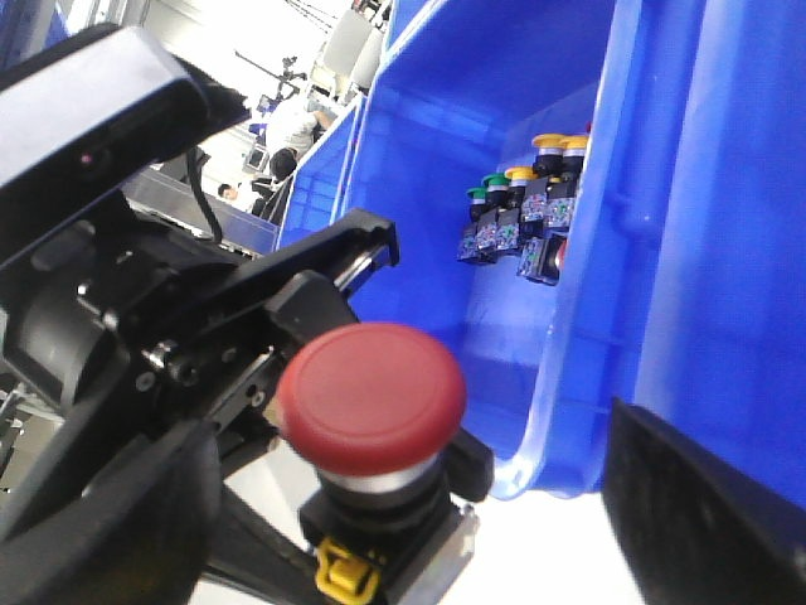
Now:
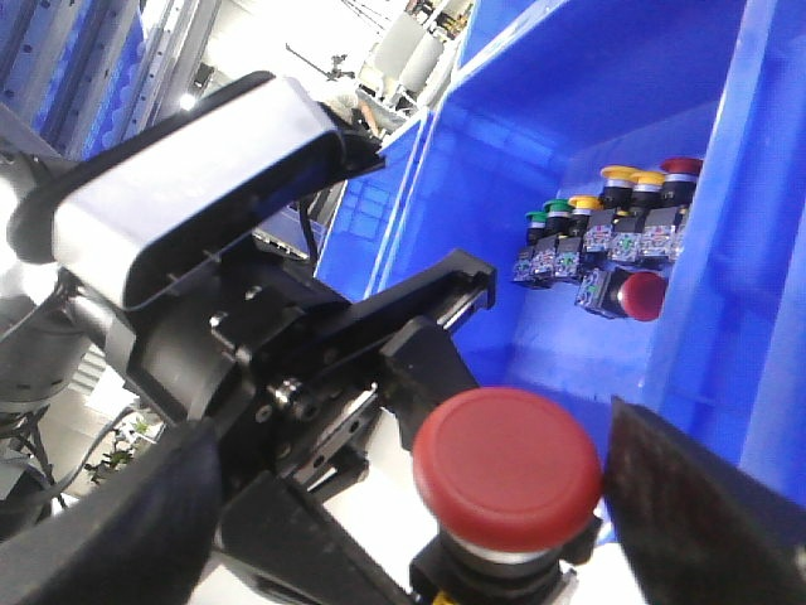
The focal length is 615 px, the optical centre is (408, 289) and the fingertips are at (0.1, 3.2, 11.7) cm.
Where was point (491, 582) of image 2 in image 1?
[368, 516]
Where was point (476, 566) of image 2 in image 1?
[353, 503]
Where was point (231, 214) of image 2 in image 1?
[80, 172]
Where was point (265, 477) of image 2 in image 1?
[140, 442]
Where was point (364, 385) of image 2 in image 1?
[261, 348]
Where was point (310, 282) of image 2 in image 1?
[197, 250]
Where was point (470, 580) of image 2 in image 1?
[351, 520]
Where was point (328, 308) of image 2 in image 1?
[208, 269]
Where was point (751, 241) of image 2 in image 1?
[648, 179]
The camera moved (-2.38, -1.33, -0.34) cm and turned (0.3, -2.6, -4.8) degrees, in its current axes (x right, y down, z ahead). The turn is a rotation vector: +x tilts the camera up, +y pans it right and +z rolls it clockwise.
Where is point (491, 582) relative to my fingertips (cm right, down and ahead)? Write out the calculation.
Same point in image 1: (368, 516)
Lens distortion: small
With the camera's turn undone = (368, 516) rotated by (-0.3, 2.6, 4.8) degrees = (377, 516)
Parallax in x = 377 - 491 = -114 px
Pixels from centre = 377 - 408 = -31 px
Depth = (focal length × move right - pixels from centre × move ahead) / parallax = (615 × (-2.38) - (-31) × (-0.34)) / (-114) = (-1463.7 - 10.54) / (-114) = -1474.24 / (-114) = 12.9 cm
Right of the camera = (x - centre x) × depth / focal length = (491 - 408) × 12.9 / 615 = 1.7 cm
Down from the camera = (y - centre y) × depth / focal length = (582 - 289) × 12.9 / 615 = 6.1 cm
From the fingertips = (right, down, depth) - fingertips = (1.7, 6.1, 12.9) - (0.1, 3.2, 11.7) = (1.6, 2.9, 1.2) cm
Between the fingers? no
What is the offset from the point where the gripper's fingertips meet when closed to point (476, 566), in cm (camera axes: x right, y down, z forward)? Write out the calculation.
Same point in image 1: (353, 503)
Lens distortion: small
With the camera's turn undone = (353, 503) rotated by (-0.3, 2.6, 4.8) degrees = (363, 502)
Parallax in x = 363 - 476 = -113 px
Pixels from centre = 363 - 408 = -45 px
Depth = (focal length × move right - pixels from centre × move ahead) / parallax = (615 × (-2.38) - (-45) × (-0.34)) / (-113) = (-1463.7 - 15.3) / (-113) = -1479 / (-113) = 13.1 cm
Right of the camera = (x - centre x) × depth / focal length = (476 - 408) × 13.1 / 615 = 1.4 cm
Down from the camera = (y - centre y) × depth / focal length = (566 - 289) × 13.1 / 615 = 5.9 cm
From the fingertips = (right, down, depth) - fingertips = (1.4, 5.9, 13.1) - (0.1, 3.2, 11.7) = (1.3, 2.7, 1.4) cm
Between the fingers? no
